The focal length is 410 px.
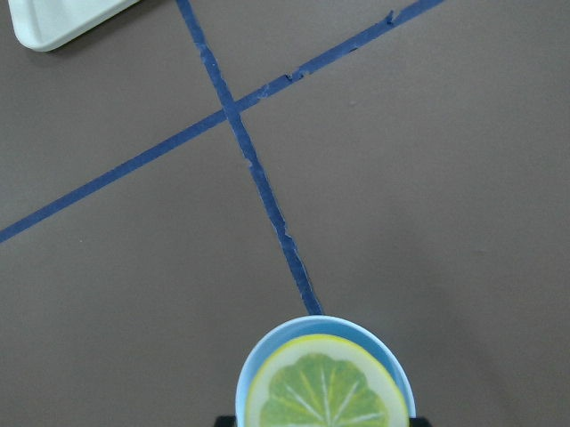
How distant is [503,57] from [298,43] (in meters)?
0.138

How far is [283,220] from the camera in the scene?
0.283 m

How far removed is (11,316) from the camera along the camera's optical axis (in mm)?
328

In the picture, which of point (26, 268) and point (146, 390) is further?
point (26, 268)

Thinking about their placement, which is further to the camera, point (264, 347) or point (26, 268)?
point (26, 268)

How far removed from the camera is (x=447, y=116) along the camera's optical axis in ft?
0.876

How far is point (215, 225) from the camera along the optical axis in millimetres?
295

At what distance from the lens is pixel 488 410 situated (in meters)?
0.233

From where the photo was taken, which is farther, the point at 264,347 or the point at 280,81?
the point at 280,81

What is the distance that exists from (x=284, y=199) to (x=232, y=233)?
44 mm

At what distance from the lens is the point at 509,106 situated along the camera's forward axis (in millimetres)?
258

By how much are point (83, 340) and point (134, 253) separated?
7.5 cm

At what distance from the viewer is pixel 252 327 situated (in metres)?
0.276

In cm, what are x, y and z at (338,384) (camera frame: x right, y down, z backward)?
(1.6, 5.4, -12.9)

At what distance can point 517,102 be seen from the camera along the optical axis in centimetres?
25.7

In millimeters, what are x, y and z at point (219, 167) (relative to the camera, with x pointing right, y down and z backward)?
(-49, -33, -302)

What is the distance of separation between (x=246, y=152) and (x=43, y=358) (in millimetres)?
221

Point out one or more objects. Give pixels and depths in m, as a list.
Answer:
- slice [327, 391]: 0.129 m
